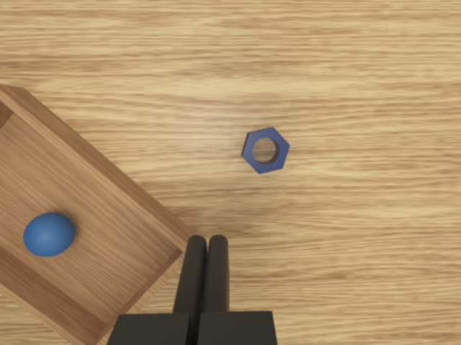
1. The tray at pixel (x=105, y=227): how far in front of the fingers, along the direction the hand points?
The forward distance from the fingertips along the tool axis to the tray at pixel (x=105, y=227) is 0.143 meters.
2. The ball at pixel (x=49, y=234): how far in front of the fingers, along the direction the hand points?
The forward distance from the fingertips along the tool axis to the ball at pixel (x=49, y=234) is 0.109 meters.
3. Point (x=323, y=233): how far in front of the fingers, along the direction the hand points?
The forward distance from the fingertips along the tool axis to point (x=323, y=233) is 0.149 meters.
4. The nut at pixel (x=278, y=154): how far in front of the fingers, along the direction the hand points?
The forward distance from the fingertips along the tool axis to the nut at pixel (x=278, y=154) is 0.153 meters.
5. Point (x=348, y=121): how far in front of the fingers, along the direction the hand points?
The forward distance from the fingertips along the tool axis to point (x=348, y=121) is 0.178 meters.
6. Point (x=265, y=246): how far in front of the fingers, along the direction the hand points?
The forward distance from the fingertips along the tool axis to point (x=265, y=246) is 0.144 meters.
